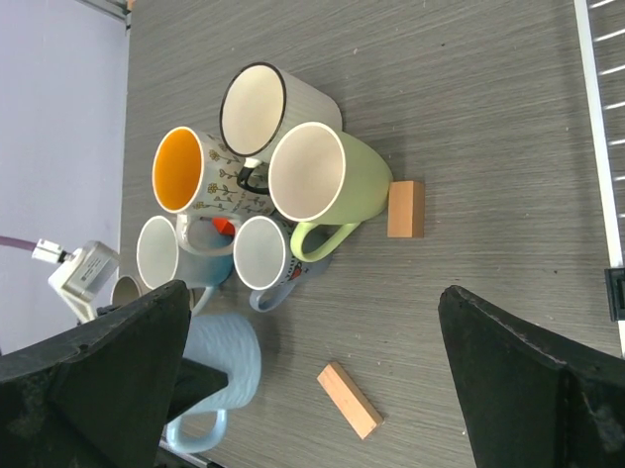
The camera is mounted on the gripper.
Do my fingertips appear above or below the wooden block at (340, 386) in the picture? above
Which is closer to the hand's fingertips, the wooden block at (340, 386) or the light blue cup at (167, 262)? wooden block
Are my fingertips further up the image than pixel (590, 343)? yes
